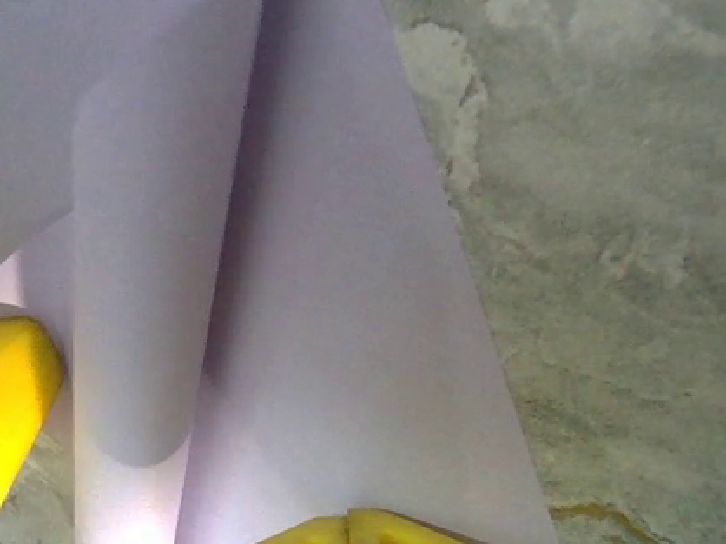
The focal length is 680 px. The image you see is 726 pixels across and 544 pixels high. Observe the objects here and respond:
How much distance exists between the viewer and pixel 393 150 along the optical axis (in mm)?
75

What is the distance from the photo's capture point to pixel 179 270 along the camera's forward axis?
95mm

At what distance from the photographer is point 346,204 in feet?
0.26

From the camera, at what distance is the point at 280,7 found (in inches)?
3.07

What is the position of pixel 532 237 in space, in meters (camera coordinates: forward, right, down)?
(0.069, 0.017, -0.003)

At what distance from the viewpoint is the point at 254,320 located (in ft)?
0.30

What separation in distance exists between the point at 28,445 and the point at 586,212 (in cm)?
9.8

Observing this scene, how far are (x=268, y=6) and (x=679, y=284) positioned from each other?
0.05 m

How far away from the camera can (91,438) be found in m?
0.12

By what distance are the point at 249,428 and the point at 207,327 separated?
0.053 feet

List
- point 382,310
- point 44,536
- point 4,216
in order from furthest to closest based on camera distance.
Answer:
1. point 44,536
2. point 4,216
3. point 382,310

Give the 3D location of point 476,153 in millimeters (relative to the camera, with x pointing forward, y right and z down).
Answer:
(70, 12, -12)

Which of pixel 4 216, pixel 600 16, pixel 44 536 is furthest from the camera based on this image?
pixel 44 536

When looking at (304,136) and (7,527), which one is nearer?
(304,136)

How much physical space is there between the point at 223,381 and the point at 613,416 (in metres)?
0.06

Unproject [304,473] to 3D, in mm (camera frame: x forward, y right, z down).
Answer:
(95, -8, 29)

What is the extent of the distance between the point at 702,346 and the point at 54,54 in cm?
9.8

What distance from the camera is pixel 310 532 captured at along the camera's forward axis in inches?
3.26

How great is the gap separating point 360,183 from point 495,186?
1.6 centimetres

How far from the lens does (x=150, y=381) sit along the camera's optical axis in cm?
10.6

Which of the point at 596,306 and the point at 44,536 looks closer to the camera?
the point at 596,306

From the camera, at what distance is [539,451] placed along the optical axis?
7.5 cm

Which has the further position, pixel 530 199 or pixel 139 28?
pixel 139 28
